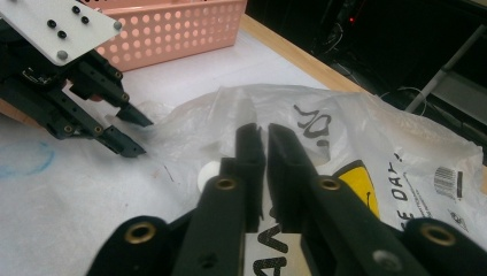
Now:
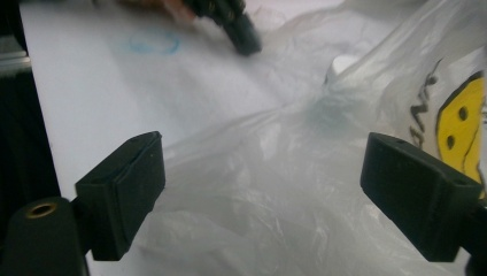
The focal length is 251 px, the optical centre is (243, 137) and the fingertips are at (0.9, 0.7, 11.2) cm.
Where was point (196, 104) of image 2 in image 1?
[60, 237]
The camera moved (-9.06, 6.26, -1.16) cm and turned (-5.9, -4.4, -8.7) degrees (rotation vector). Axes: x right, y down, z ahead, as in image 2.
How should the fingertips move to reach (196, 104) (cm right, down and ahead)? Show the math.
Match in image 1: (60, 237)
Lens distortion: small
With the camera's turn undone = (60, 237) rotated by (5.9, 4.4, 8.7) degrees = (83, 179)
Disparity in x = 83 − 196 = -113 px
Pixels from centre = 83 − 243 = -160 px
Depth = (focal length × move right − pixels from centre × move ahead) ÷ disparity = (251 × (-9.06) − (-160) × (-1.16)) ÷ (-113) = (-2274.06 − 185.6) ÷ (-113) = -2459.66 ÷ (-113) = 21.8 cm
Right of the camera = (x − centre x) × depth ÷ focal length = (196 − 243) × 21.8 ÷ 251 = -4.1 cm
Down from the camera = (y − centre y) × depth ÷ focal length = (104 − 137) × 21.8 ÷ 251 = -2.9 cm
From the fingertips = (right, down, depth) − fingertips = (-4.1, -2.9, 21.8) − (0.9, 0.7, 11.2) = (-5.0, -3.6, 10.6) cm
Would the fingertips close on that exact spot? no
